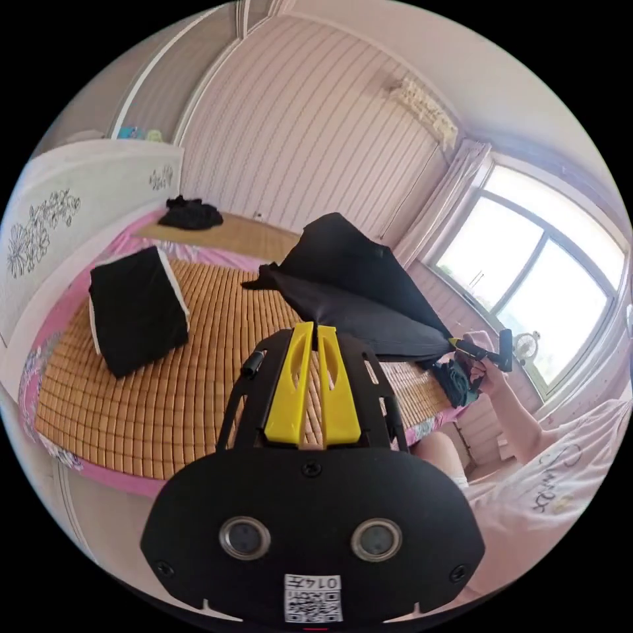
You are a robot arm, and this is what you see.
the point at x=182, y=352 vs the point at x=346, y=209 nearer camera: The point at x=182, y=352.
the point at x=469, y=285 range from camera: 6 feet.
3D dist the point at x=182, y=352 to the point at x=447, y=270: 10 feet.
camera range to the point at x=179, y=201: 4 feet.
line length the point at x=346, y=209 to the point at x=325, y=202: 1 foot.
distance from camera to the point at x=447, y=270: 7 feet.
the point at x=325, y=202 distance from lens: 6 feet.
